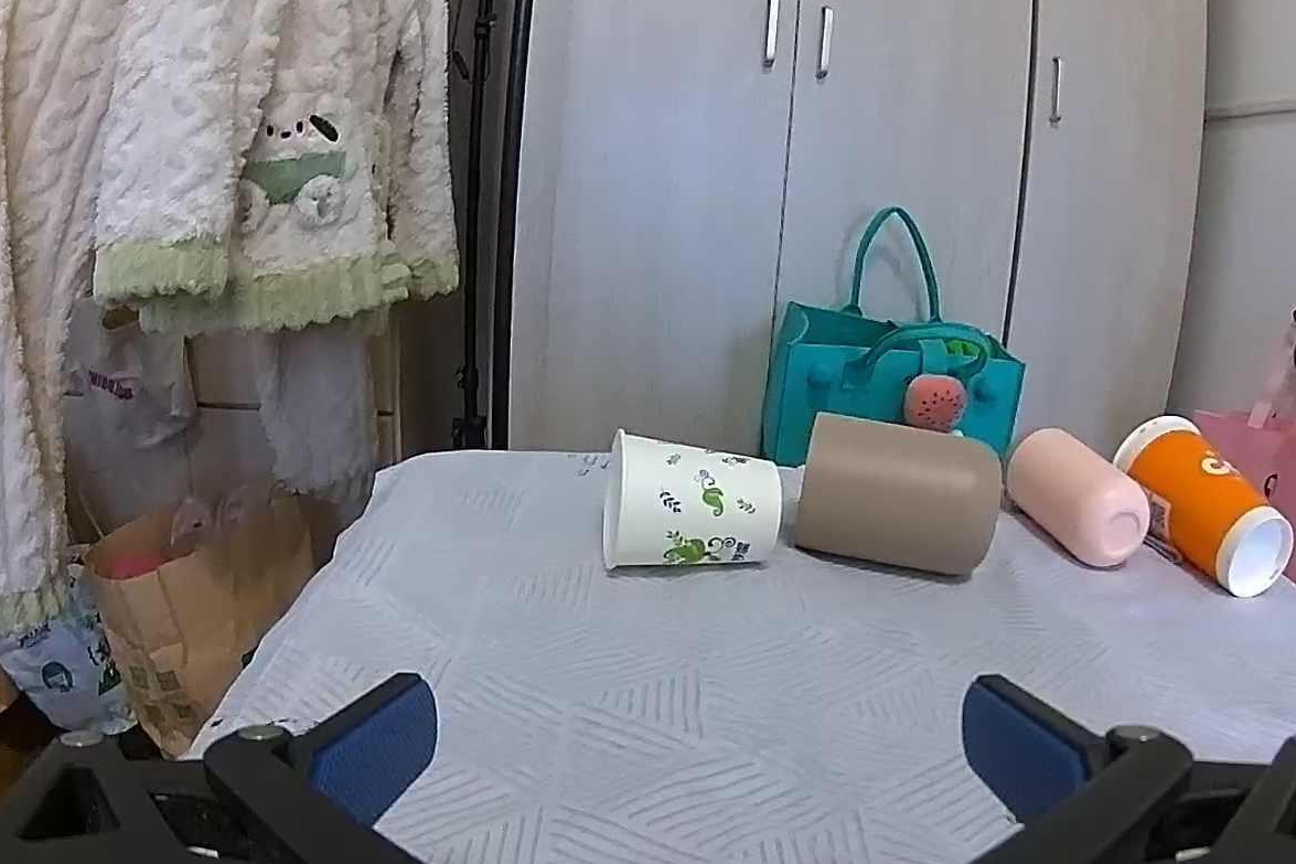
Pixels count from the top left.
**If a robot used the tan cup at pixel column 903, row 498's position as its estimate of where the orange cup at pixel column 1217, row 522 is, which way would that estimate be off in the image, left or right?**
left

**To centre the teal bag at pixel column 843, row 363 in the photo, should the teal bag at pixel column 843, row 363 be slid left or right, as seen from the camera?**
left

